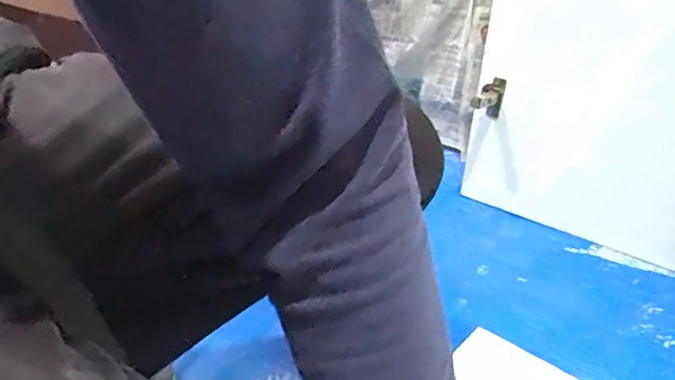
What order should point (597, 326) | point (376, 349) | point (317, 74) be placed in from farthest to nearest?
point (597, 326) → point (376, 349) → point (317, 74)

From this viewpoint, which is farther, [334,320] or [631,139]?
[631,139]

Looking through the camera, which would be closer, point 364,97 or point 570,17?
point 364,97

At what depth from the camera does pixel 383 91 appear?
21.2cm

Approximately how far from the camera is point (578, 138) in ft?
3.627

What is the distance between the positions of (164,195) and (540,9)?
776 millimetres

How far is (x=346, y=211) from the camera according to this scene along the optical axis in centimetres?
23.2

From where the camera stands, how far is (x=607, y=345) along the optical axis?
23.39 inches

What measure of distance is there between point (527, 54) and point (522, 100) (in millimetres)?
143

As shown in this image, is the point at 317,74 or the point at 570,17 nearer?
the point at 317,74

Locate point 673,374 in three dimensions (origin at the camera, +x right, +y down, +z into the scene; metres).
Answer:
(0.351, 0.193, 0.549)

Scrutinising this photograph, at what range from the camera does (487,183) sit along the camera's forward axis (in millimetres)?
964

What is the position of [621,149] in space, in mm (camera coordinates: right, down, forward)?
(574, -82, 1064)

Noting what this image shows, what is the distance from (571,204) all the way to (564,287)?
60.7 centimetres

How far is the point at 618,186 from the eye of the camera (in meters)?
1.141

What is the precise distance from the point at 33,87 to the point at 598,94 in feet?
3.031

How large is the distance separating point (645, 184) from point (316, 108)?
3.594 ft

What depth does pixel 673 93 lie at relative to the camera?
868 mm

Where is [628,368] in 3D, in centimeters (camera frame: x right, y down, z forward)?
(31.2, 19.2, 56.4)

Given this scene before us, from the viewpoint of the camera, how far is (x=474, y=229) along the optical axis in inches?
31.26

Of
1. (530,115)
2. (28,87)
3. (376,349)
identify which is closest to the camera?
(376,349)

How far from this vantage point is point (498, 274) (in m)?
0.717

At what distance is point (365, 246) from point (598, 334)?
1.620 ft
